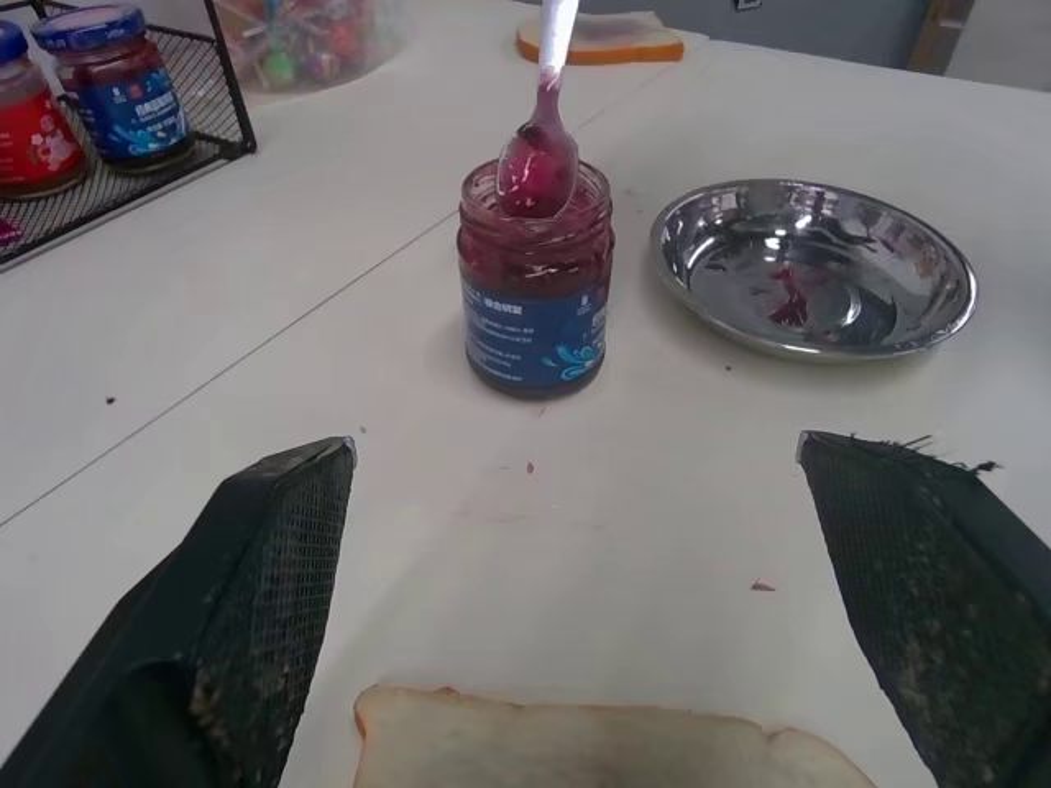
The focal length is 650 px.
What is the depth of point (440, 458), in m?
0.24
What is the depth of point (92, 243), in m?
0.35
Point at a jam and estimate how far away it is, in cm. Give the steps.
Pixel: (532, 222)
Endpoints: (461, 279), (607, 281)
Apparent span = √((607 - 461)² + (281 - 279)²) = 146 px
Physical span ≈ 5.1 cm
Depth = focal length × physical span / apparent span = 650 × 5.1 / 146 = 22.7 cm
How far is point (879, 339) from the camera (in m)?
0.28
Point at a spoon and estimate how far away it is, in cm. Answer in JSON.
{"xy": [542, 128], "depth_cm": 20.8}
